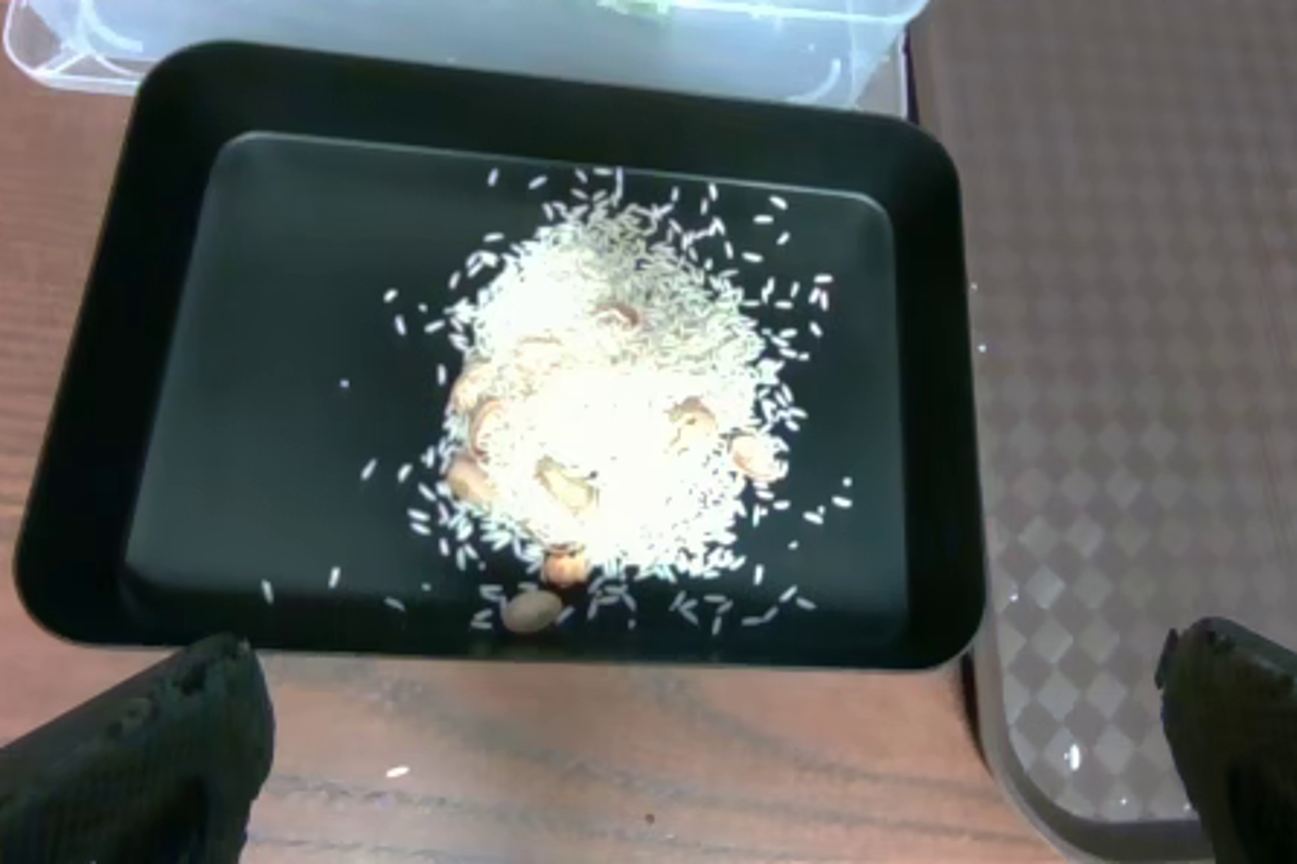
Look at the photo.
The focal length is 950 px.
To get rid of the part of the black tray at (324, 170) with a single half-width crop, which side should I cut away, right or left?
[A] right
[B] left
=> B
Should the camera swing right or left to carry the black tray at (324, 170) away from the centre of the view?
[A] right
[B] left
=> A
